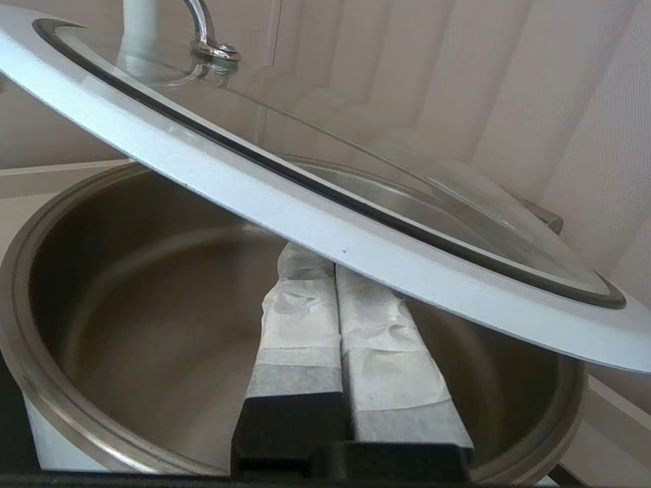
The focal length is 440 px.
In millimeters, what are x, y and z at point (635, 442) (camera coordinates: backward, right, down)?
(-354, 242, 155)

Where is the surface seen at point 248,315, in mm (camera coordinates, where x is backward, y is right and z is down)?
(-368, -66, 61)

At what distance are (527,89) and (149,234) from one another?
1.145ft

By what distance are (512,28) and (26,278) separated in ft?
1.387

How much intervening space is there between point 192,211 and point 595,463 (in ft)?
1.240

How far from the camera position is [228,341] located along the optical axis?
34.5 cm

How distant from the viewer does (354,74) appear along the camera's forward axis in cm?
54.1

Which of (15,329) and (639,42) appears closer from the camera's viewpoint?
(15,329)

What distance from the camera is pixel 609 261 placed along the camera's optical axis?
0.364 m

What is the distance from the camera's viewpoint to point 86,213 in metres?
0.281

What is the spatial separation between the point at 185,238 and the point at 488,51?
1.077ft

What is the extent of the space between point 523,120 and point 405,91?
13.9cm

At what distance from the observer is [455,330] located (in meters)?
0.322

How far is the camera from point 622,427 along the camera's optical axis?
360 mm

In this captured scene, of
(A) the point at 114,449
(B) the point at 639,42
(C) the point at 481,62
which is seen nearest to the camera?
(A) the point at 114,449

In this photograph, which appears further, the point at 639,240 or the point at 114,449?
the point at 639,240

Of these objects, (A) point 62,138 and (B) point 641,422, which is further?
(A) point 62,138

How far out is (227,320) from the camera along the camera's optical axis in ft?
1.182

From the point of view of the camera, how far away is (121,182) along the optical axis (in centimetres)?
30.8

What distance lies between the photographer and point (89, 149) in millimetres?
545

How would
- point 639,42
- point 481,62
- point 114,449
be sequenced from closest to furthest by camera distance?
point 114,449 → point 639,42 → point 481,62

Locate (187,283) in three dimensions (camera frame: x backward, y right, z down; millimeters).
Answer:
(-366, -119, 34)

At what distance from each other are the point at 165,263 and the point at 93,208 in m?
0.088
